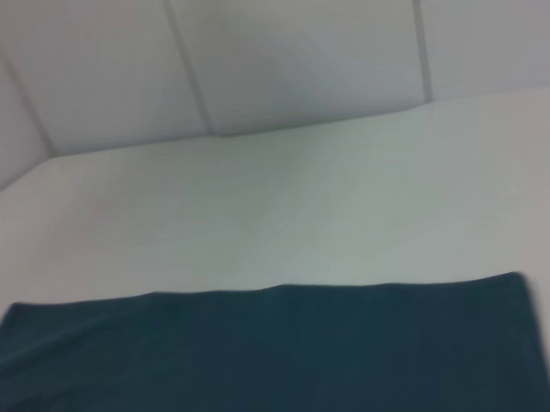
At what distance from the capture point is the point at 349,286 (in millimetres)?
506

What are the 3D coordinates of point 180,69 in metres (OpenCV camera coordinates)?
(-0.173, -0.241, 0.913)

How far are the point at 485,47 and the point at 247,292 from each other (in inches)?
20.69

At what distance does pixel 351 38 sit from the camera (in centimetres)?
81.3

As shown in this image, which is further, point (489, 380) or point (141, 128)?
point (141, 128)

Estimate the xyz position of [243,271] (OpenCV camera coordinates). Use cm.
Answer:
(-4.0, 7.1, 57.4)

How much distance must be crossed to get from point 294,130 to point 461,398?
0.639 metres

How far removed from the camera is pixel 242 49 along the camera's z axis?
864 mm

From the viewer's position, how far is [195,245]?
2.143 ft

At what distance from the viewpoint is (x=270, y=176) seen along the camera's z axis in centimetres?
78.7

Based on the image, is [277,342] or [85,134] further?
[85,134]

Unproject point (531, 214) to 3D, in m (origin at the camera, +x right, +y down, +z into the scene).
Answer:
(0.257, 0.007, 0.538)

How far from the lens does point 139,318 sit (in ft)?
1.778

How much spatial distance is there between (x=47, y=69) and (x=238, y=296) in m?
0.692

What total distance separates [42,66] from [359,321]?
32.28 inches

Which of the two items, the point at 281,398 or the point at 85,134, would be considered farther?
the point at 85,134

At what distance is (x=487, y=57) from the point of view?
0.783 meters

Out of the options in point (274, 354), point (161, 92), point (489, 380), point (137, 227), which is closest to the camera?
point (489, 380)

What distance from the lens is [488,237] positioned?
1.712ft

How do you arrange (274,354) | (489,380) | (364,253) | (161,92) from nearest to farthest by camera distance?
1. (489,380)
2. (274,354)
3. (364,253)
4. (161,92)

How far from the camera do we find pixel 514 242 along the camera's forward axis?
50.5 centimetres

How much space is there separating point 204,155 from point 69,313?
1.390 ft

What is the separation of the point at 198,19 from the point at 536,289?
0.659m
